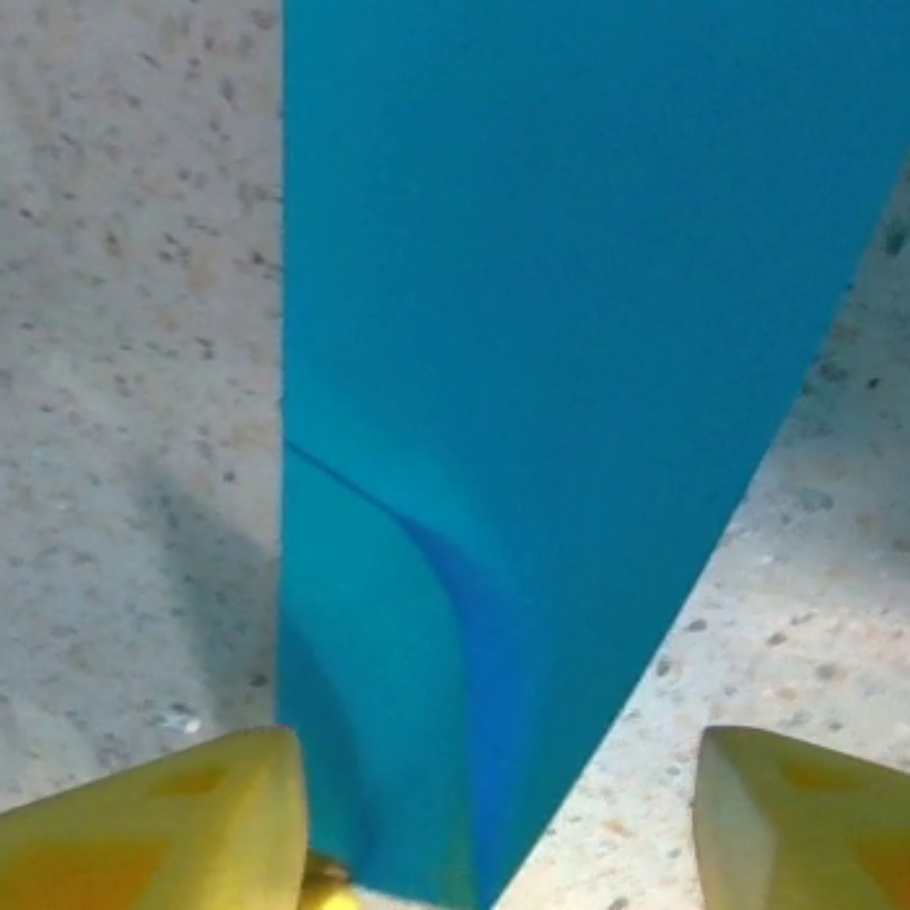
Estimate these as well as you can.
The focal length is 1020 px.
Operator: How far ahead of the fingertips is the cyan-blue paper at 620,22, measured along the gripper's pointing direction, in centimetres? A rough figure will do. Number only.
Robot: 4
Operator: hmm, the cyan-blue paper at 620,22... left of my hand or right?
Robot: right
